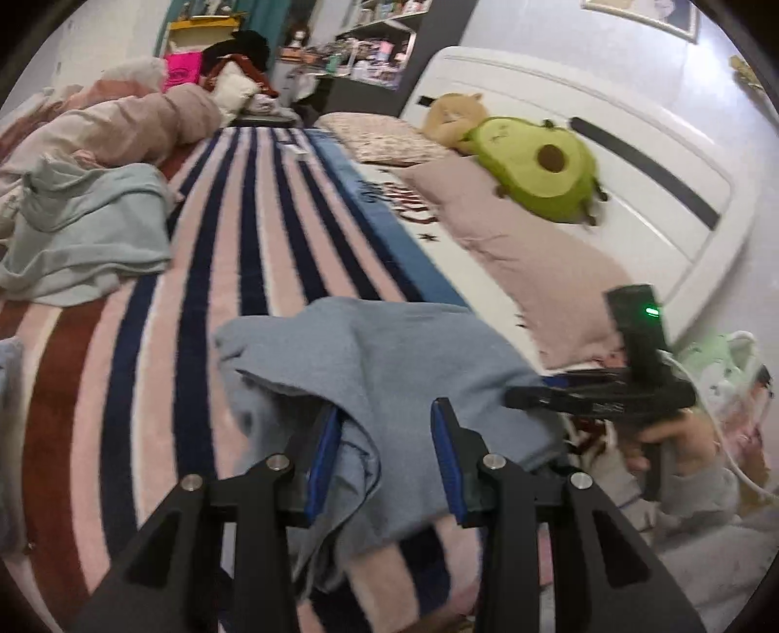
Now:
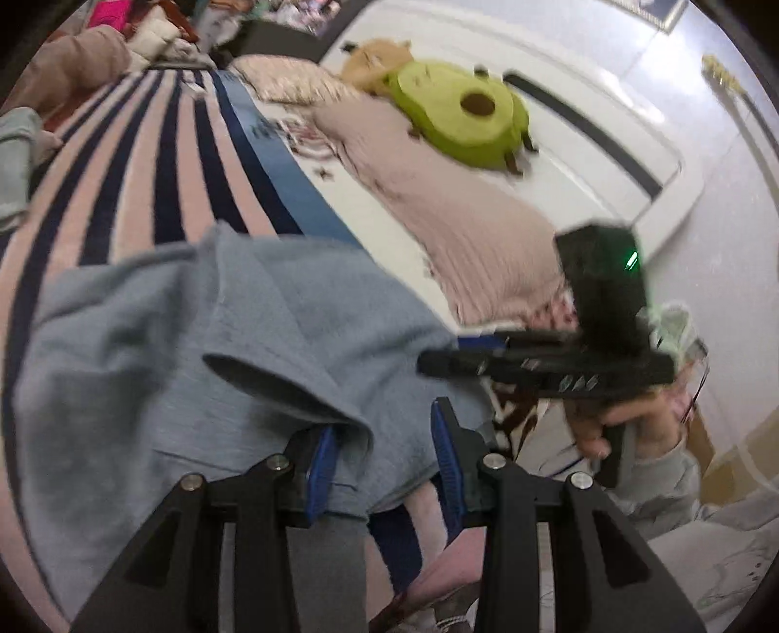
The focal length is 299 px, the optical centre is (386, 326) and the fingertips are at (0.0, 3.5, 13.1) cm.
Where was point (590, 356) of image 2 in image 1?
[632, 386]
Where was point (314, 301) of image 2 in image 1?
[444, 352]
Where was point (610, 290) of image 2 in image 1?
[636, 336]
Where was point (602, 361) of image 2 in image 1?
[636, 390]
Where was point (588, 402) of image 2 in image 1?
[625, 424]
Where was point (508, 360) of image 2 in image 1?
[566, 392]
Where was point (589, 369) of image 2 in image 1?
[624, 397]
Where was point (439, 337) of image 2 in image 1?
[529, 378]
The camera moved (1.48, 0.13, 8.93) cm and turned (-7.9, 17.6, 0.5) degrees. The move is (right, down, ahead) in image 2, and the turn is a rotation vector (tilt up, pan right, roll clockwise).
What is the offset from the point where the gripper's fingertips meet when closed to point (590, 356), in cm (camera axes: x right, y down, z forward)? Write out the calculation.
In image 1: (632, 386)
Lens distortion: too large to triangulate
Estimated depth ≈ 14.3 cm
Right of the camera ≈ 11.8 cm
Down from the camera ≈ 1.7 cm
Offset = (right, down, depth) - fingertips = (11.8, 1.7, 14.3) - (0.0, 3.5, 13.1) = (11.8, -1.8, 1.2) cm
Between the fingers? no
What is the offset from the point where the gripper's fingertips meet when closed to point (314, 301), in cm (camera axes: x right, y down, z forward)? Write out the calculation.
In image 1: (444, 352)
Lens distortion: too large to triangulate
Estimated depth ≈ 19.3 cm
Right of the camera ≈ -4.8 cm
Down from the camera ≈ -1.7 cm
Offset = (right, down, depth) - fingertips = (-4.8, -1.7, 19.3) - (0.0, 3.5, 13.1) = (-4.8, -5.2, 6.2) cm
Between the fingers? no
